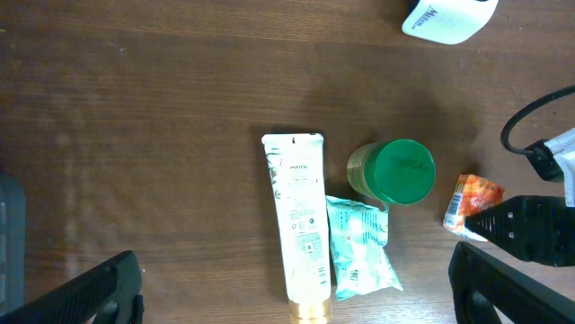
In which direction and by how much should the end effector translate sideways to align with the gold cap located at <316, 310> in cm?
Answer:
The lateral move that lines the hand up with the gold cap located at <316, 310> is 3.1 cm right.
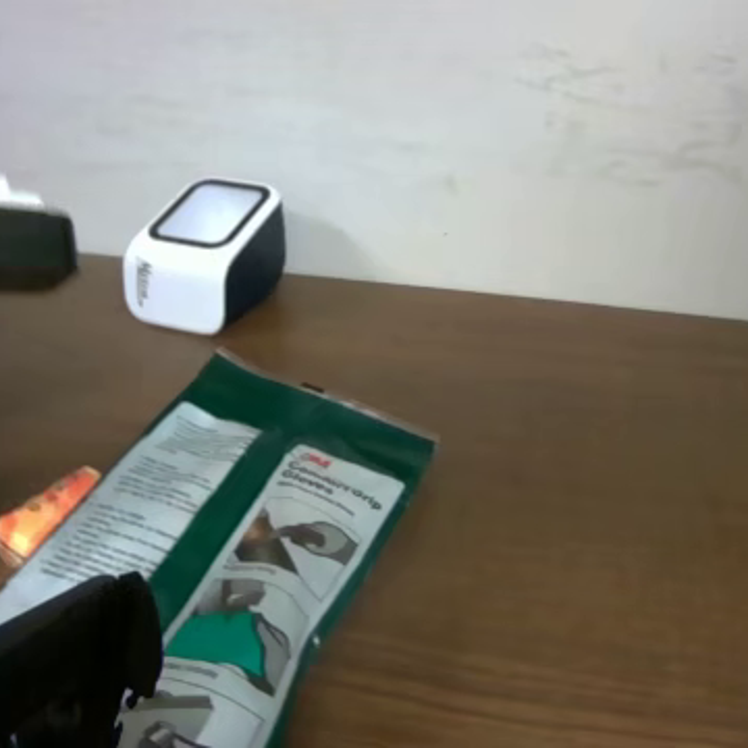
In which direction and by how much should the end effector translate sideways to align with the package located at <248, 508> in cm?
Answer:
The lateral move that lines the hand up with the package located at <248, 508> is 10.5 cm left.
